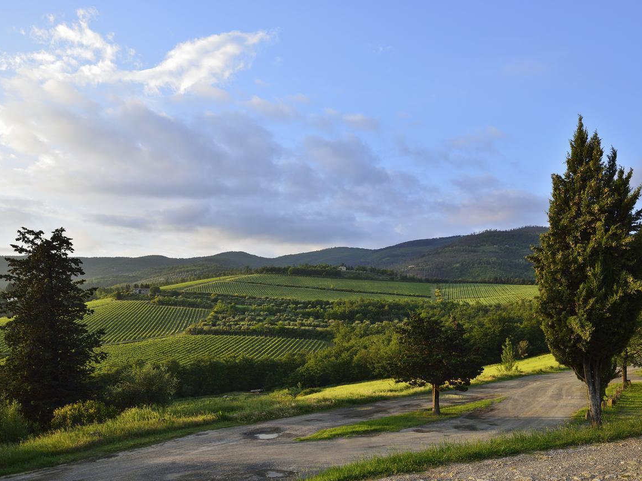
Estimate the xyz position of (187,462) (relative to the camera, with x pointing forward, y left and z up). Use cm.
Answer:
(1675, 514, -857)

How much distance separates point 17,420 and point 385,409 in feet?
75.0

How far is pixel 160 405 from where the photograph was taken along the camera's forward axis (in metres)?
35.0

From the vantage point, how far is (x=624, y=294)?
15.8 metres

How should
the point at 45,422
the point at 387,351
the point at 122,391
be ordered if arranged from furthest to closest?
the point at 387,351 > the point at 122,391 > the point at 45,422

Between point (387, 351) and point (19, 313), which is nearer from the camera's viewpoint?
point (19, 313)

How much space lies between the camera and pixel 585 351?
16.5m

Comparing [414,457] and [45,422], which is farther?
[45,422]

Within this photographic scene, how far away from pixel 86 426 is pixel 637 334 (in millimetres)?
38686

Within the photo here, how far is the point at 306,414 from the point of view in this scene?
3041cm

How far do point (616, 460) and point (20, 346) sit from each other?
3227 cm

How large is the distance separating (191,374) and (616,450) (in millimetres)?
61435

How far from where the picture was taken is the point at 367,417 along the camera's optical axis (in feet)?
94.3

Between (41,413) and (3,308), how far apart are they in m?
7.33

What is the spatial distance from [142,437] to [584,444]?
19.6m

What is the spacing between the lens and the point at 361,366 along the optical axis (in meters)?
68.1

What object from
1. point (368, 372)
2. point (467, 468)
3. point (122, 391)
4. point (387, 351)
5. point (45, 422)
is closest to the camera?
point (467, 468)

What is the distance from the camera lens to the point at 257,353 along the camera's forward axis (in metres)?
79.2

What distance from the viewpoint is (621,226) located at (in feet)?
53.4

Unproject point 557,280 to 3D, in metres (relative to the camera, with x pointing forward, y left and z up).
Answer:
(16.95, -9.34, -1.60)

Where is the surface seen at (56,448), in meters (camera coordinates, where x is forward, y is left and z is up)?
(19.26, 11.66, -9.22)

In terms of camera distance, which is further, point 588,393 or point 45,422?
point 45,422

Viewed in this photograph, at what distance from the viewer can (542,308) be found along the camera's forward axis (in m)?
17.2
